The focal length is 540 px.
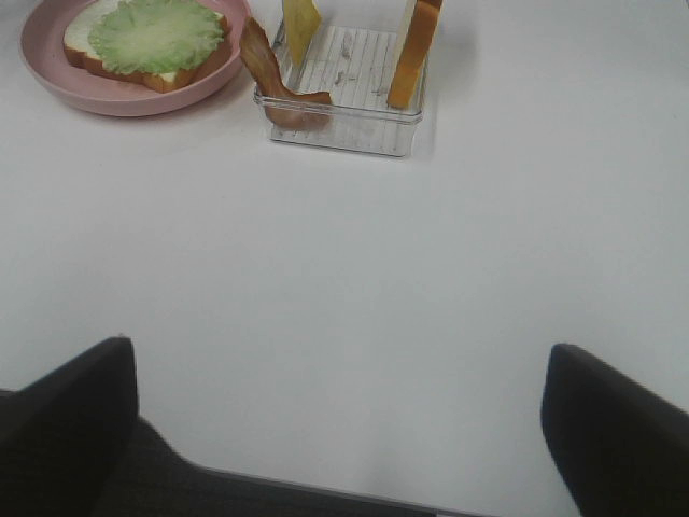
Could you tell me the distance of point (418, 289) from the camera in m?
0.376

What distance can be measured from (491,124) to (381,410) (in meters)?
0.272

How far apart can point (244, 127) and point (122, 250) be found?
148mm

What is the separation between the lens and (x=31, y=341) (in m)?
0.348

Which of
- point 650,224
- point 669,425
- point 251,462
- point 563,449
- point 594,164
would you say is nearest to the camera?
point 669,425

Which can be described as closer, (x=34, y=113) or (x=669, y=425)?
(x=669, y=425)

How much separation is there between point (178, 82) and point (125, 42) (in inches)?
2.51

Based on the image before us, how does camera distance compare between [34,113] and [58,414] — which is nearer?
[58,414]

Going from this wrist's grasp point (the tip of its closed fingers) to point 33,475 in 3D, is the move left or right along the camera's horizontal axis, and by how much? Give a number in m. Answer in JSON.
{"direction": "left", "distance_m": 0.047}

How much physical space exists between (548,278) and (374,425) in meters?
0.163

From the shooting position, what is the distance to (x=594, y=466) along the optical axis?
0.101 meters

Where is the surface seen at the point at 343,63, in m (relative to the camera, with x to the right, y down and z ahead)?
(-0.001, -0.168, 0.516)

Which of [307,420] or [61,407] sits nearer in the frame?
[61,407]

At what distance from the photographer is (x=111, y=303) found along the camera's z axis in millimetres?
365

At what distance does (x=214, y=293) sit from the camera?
0.370m

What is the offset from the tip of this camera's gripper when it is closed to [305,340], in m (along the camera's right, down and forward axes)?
(-0.026, 0.035, 0.232)

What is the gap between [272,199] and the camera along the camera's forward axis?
0.418 m

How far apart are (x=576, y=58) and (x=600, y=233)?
21.1cm

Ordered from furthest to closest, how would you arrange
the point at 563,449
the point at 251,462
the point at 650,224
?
the point at 650,224 > the point at 251,462 > the point at 563,449

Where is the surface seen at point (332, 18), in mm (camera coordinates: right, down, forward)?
(-14, -226, 556)

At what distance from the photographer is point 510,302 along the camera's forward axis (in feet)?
1.219

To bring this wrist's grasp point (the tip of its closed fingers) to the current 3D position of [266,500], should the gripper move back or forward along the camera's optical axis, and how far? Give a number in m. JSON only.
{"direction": "forward", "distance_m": 0.179}

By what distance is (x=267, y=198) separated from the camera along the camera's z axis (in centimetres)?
41.9

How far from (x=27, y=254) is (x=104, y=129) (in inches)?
5.03

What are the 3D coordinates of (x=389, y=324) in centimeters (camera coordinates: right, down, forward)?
(2.9, 5.7, 36.0)

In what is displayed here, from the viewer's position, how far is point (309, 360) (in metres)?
0.345

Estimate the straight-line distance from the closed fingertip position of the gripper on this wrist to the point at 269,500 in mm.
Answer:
215
